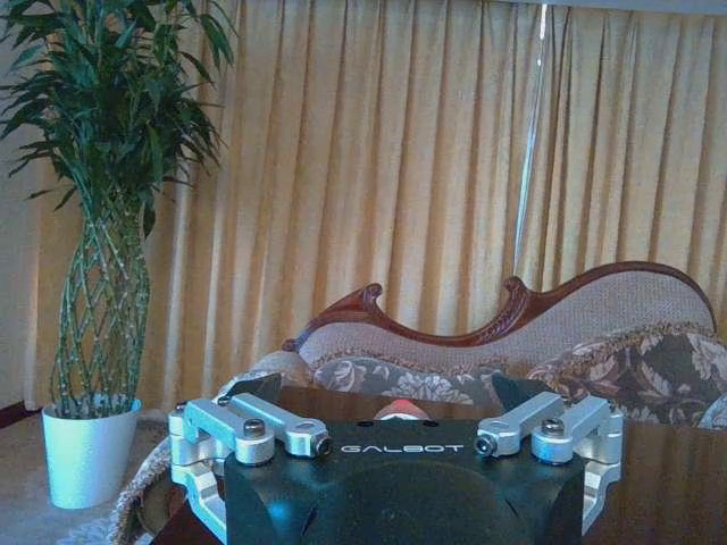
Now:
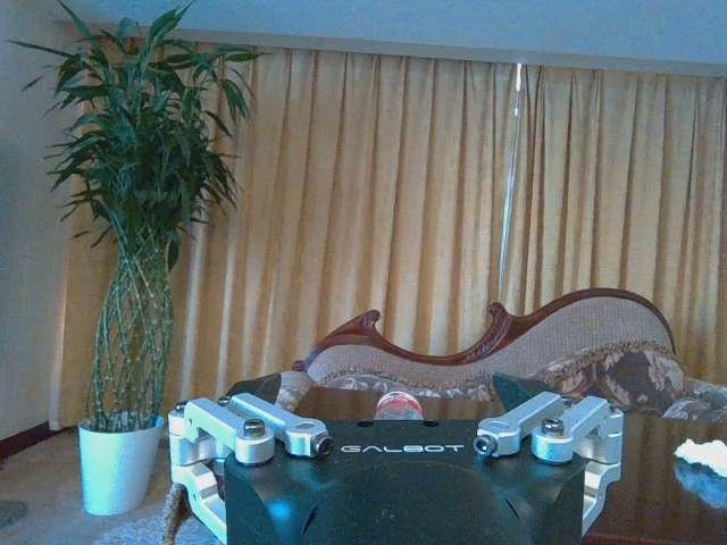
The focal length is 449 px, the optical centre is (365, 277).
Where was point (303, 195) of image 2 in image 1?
[298, 155]
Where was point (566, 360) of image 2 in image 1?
[594, 343]
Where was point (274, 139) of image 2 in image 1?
[265, 91]
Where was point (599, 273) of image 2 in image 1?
[627, 244]
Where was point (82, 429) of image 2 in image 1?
[46, 415]
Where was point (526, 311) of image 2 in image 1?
[544, 287]
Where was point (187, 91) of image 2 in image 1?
[159, 26]
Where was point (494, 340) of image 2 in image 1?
[511, 318]
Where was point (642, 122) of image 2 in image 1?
[683, 72]
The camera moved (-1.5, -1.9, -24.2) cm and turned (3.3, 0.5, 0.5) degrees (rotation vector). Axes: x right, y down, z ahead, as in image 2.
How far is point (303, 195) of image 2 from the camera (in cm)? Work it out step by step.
Match in image 1: (298, 155)
Lens distortion: small
Without the rotation = (298, 155) rotated by (-3.3, -0.5, -0.5) degrees = (294, 183)
Shift in y = 183 - 195 = -12 px
Pixels from centre = 183 - 277 = -94 px
Depth = (focal length × move down - pixels from centre × move ahead) / shift = (449 × (-1.9) - (-94) × (-24.2)) / (-12) = (-853.1 - 2274.8) / (-12) = -3127.9 / (-12) = 260.7 cm
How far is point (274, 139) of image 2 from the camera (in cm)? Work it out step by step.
Match in image 1: (265, 91)
Lens distortion: small
Without the rotation = (265, 91) rotated by (-3.3, -0.5, -0.5) degrees = (262, 121)
Shift in y = 121 - 139 = -18 px
Pixels from centre = 121 - 277 = -156 px
Depth = (focal length × move down - pixels from centre × move ahead) / shift = (449 × (-1.9) - (-156) × (-24.2)) / (-18) = (-853.1 - 3775.2) / (-18) = -4628.3 / (-18) = 257.1 cm
